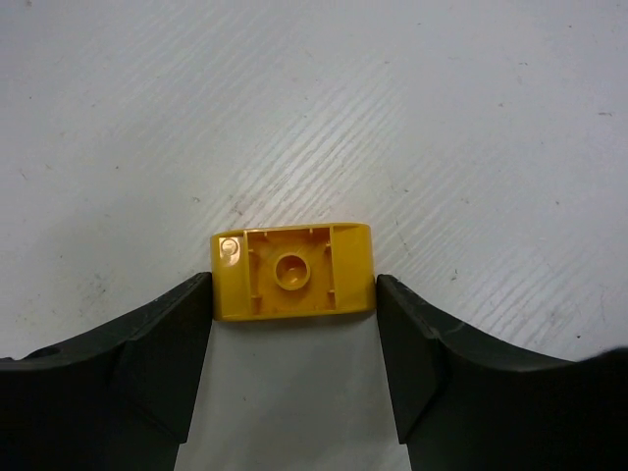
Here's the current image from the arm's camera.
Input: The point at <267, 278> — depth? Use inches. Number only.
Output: 5.7
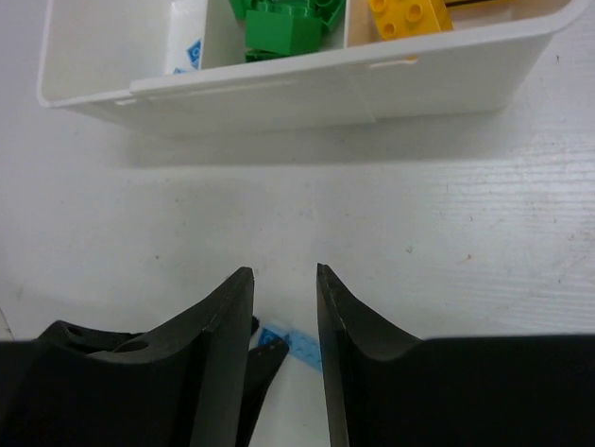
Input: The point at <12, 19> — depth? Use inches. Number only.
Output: 16.5
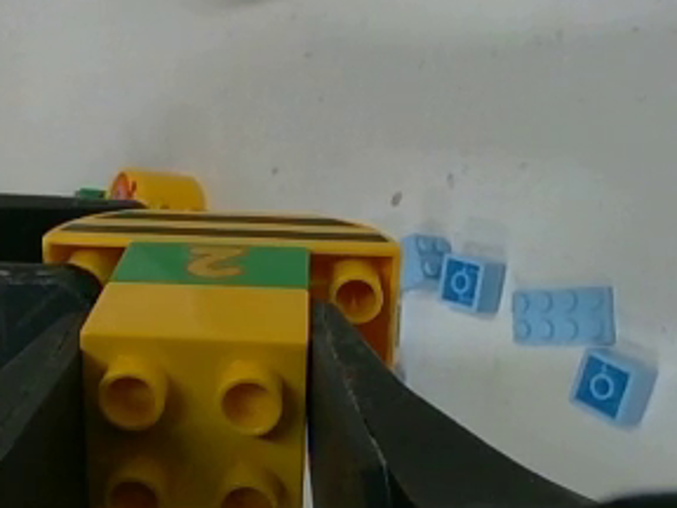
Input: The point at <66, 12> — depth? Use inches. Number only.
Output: 21.2
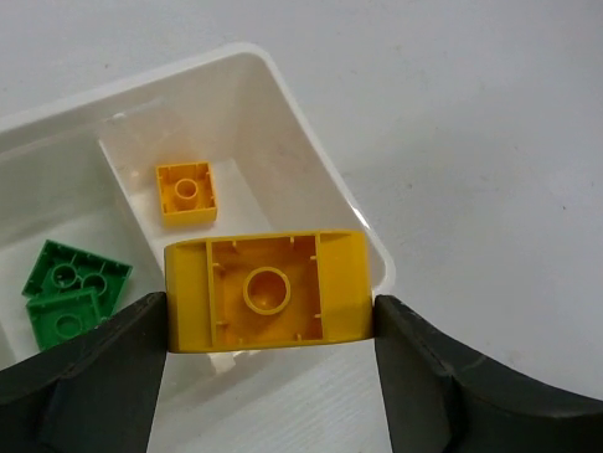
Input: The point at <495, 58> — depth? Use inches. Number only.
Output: 15.9
